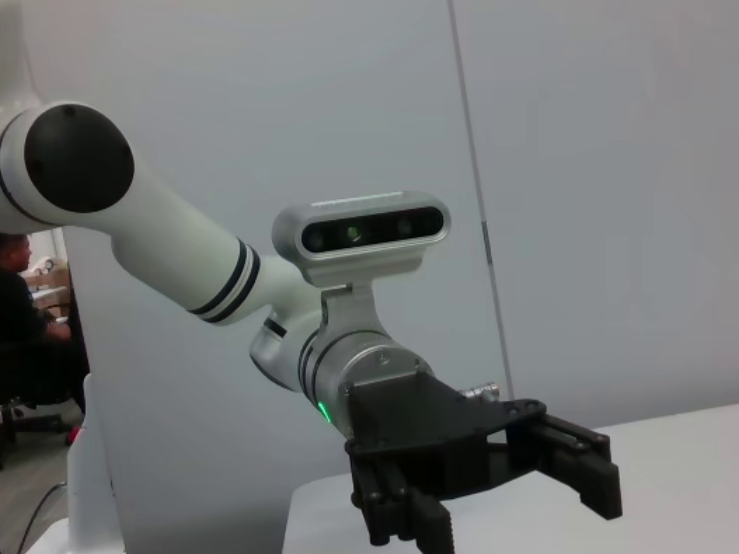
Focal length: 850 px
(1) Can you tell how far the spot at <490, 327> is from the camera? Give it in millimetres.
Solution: about 864 millimetres
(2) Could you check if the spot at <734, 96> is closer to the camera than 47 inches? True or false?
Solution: true
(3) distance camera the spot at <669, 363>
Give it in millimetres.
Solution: about 870 millimetres
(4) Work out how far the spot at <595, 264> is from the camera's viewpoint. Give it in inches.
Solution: about 33.7 inches
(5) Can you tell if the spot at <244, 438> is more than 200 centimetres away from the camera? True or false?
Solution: false
